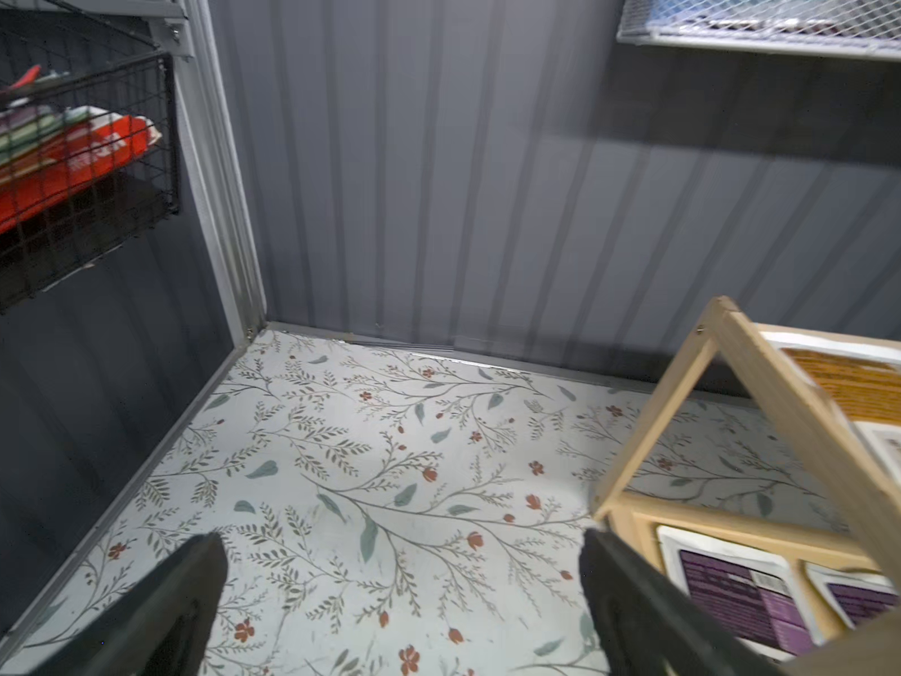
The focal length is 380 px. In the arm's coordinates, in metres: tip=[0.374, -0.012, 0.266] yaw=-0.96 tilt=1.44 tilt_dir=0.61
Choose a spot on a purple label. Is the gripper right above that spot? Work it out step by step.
Purple label: at (755, 611)
Where the gripper would land: below the image
Error right in the image ≈ 0.277 m
Error up in the image ≈ 0.075 m
Image right, in the arm's axes = (cos(yaw), sin(yaw)) = (cos(-0.96), sin(-0.96)) = (0.574, -0.819)
Image up, in the arm's axes = (-sin(yaw), cos(yaw)) = (0.819, 0.574)
Move = error right * image right + error up * image up = 0.277 * (0.574, -0.819) + 0.075 * (0.819, 0.574) = (0.220, -0.184) m
Target = tip + move = (0.374, -0.012) + (0.220, -0.184) = (0.594, -0.196) m
Distance to move = sqrt(0.220^2 + (-0.184)^2) = 0.287 m
Lined up (within 0.02 m)? 0.287 >= 0.02, so no
